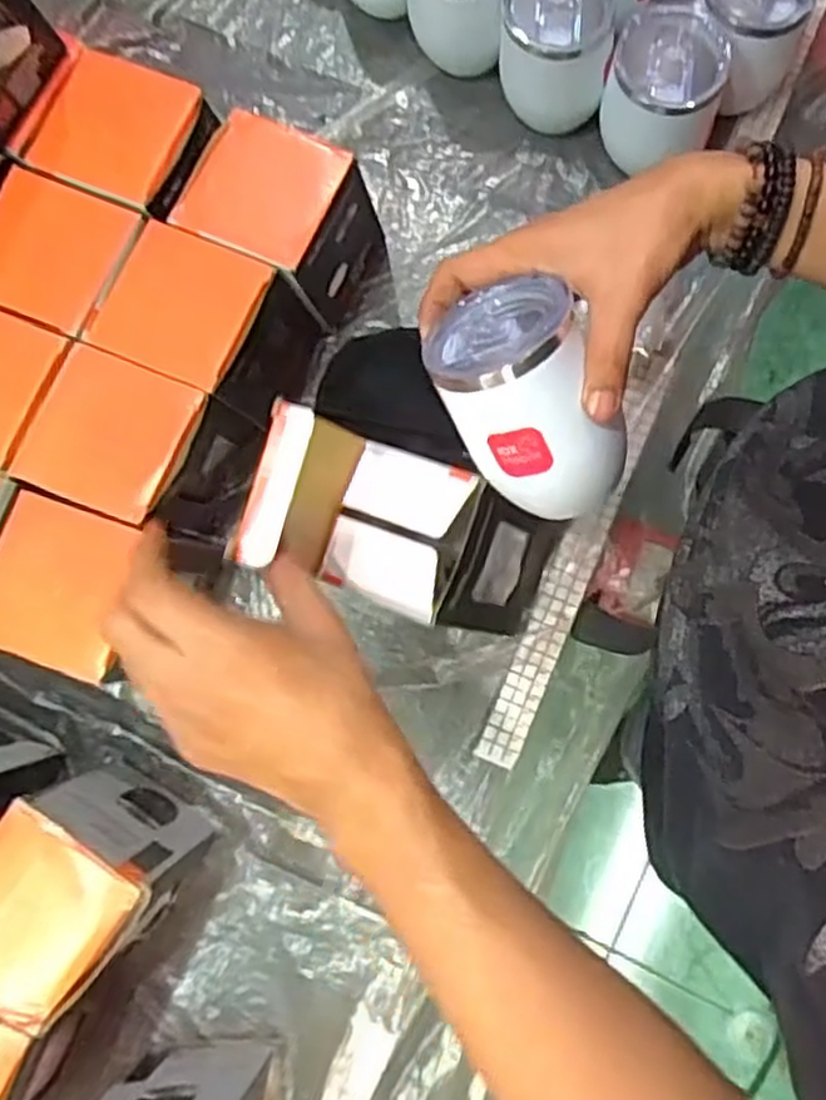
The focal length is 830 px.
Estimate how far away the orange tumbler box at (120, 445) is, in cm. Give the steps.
Endpoints: (39, 405), (184, 466)
True size: about 10.6 cm
Size in pixels = sqrt((184 - 39)^2 + (466 - 405)^2) = 157 px
Depth = focal length * true size / size in pixels = 830 * 10.6 / 157 = 56.0 cm
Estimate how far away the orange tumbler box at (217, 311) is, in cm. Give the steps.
Endpoints: (115, 278), (310, 372)
True size: about 15.2 cm
Size in pixels = sqrt((310 - 115)^2 + (372 - 278)^2) = 216 px
Depth = focal length * true size / size in pixels = 830 * 15.2 / 216 = 58.4 cm
